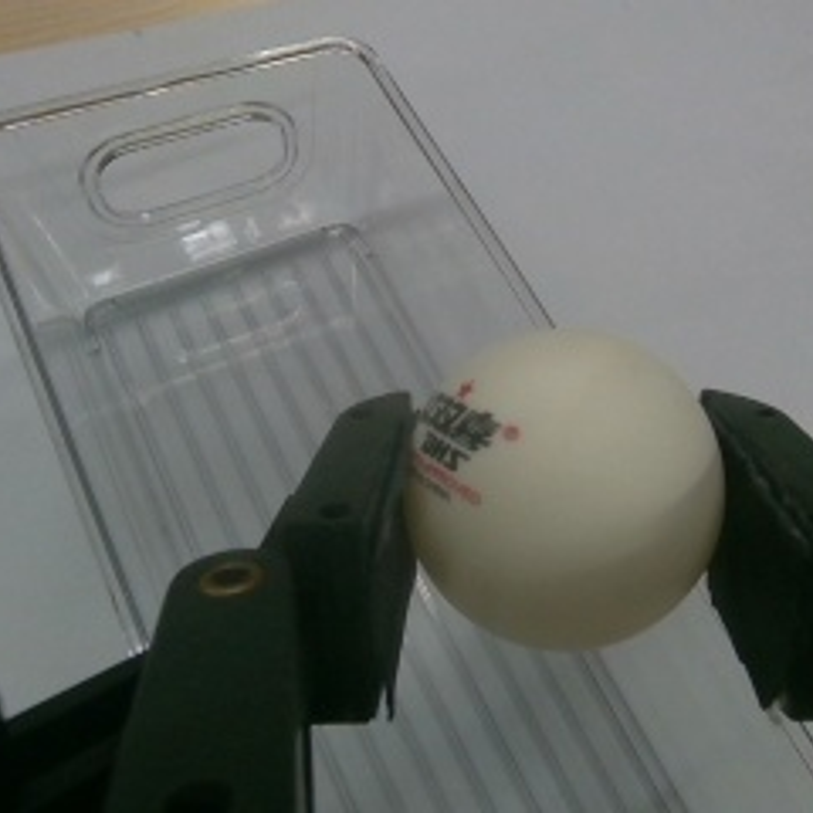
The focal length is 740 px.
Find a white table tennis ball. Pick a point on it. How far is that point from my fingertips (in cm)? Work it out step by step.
Where the fingertips would meet: at (547, 455), depth ≈ 11.4 cm
White table tennis ball: at (611, 560), depth ≈ 7.8 cm
Ahead = object depth − fingertip depth = 7.8 − 11.4 = -3.6 cm
Right of the fingertips ≈ 0.4 cm
Down from the fingertips ≈ 0.9 cm
Total distance = √(ahead² + right² + down²) = √((-3.6)² + 0.4² + 0.9²) = 3.7 cm
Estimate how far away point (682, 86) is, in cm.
30.7
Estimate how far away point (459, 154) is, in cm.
27.1
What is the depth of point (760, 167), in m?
0.296
